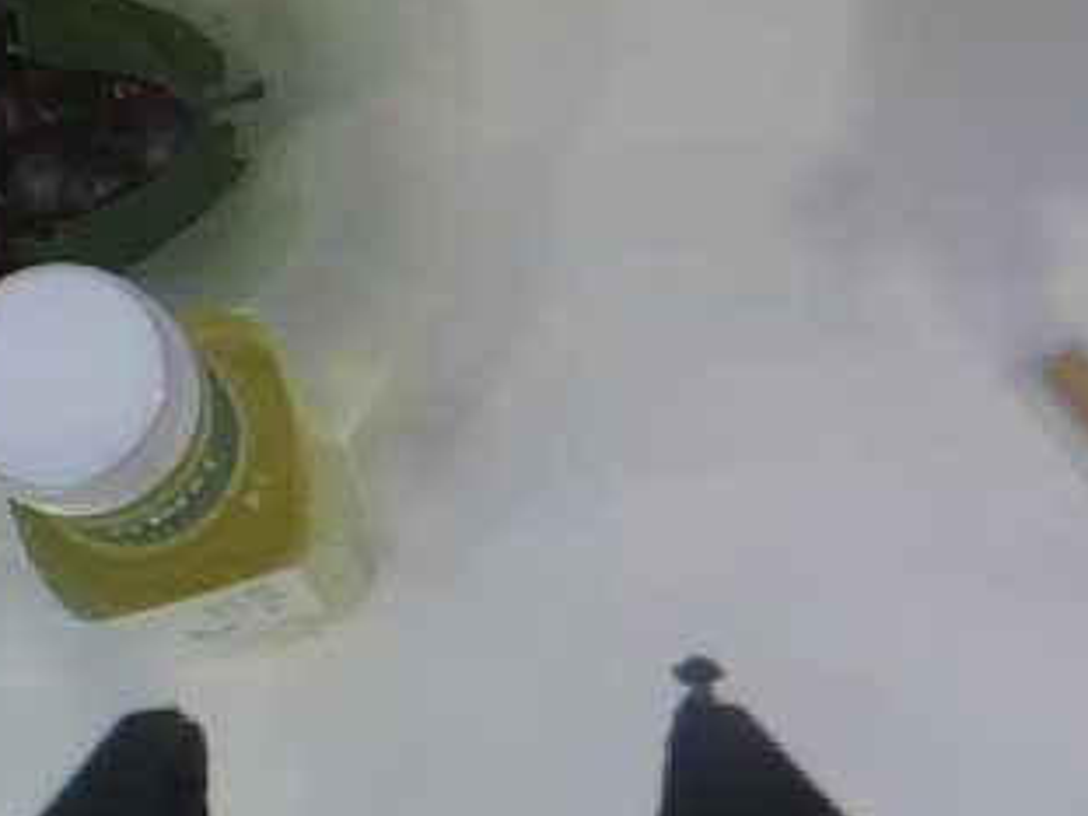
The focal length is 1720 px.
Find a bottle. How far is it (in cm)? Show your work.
Pixel: (176, 506)
Endpoints: (23, 534), (286, 379)
Span in the image = √((286 − 23)² + (534 − 379)²) = 305 px
Physical span ≈ 6.1 cm
Distance from the camera = focal length × physical span / span in the image = 1720 × 6.1 / 305 = 34.4 cm
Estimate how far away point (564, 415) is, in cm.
48.2
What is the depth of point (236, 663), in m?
0.47
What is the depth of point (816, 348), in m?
0.48
